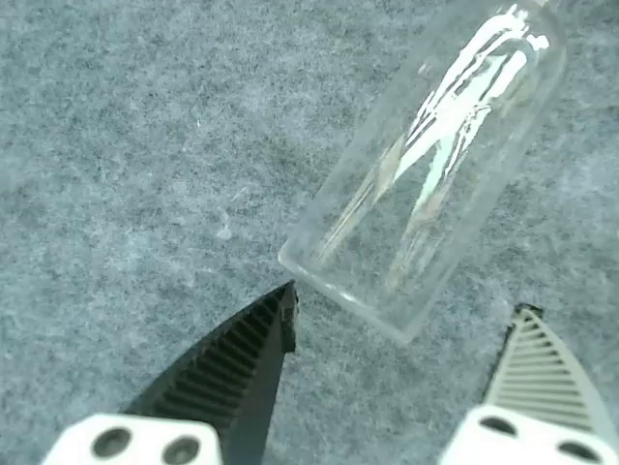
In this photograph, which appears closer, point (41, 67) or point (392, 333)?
point (392, 333)

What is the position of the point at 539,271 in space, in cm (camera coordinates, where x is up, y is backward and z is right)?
(-1.2, -13.4, 7.0)

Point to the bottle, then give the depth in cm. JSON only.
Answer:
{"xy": [426, 165], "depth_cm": 14.0}

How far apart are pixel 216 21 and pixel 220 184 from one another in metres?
0.058

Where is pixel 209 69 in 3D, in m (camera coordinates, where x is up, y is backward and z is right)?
(0.055, -0.150, -0.034)

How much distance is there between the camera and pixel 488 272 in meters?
0.135

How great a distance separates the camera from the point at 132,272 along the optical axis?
141mm

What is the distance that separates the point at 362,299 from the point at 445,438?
4.7 cm

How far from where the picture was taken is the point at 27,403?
138 mm

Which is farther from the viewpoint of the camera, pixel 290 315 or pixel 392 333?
pixel 392 333

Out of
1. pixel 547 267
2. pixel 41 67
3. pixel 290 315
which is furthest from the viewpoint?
pixel 41 67

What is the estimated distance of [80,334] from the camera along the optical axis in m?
0.140

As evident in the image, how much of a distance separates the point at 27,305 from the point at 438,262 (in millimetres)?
133

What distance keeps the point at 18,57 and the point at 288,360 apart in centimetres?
14.3

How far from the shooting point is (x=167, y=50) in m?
0.152

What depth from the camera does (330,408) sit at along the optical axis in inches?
5.25

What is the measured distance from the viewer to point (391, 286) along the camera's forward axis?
0.447 ft

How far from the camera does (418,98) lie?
0.469 feet
